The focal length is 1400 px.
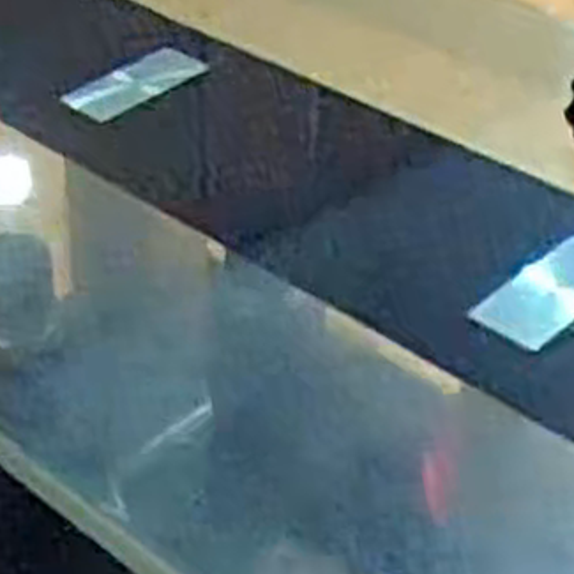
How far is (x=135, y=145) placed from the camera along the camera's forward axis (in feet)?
3.707

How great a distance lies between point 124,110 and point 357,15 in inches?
17.31

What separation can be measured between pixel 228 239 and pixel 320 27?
52.0 cm

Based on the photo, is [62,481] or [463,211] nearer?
[62,481]

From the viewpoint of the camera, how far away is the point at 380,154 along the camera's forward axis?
1060mm

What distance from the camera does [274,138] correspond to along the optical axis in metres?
1.113

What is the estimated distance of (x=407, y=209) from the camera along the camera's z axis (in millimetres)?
1049

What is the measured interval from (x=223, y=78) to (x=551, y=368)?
1.334ft

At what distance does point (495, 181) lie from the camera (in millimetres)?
1048

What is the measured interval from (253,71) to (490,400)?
415 millimetres

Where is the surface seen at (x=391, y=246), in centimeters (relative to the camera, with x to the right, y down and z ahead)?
(7.6, -3.0, 103.8)

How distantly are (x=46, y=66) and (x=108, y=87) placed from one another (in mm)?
63

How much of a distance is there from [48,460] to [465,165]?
41.4 cm

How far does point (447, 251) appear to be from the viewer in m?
1.030

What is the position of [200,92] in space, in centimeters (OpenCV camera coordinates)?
(-7.1, -15.9, 113.9)

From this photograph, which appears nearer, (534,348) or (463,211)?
(534,348)

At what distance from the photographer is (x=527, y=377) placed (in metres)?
0.870

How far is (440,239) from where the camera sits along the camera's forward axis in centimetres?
103.3

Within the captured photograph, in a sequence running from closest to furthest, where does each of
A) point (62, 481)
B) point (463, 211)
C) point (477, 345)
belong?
point (62, 481) < point (477, 345) < point (463, 211)

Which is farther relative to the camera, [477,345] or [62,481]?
[477,345]

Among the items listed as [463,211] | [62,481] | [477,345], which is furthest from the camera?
[463,211]

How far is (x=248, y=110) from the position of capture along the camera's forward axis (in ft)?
3.744

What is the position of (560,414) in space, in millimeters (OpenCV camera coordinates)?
(159, 74, 842)
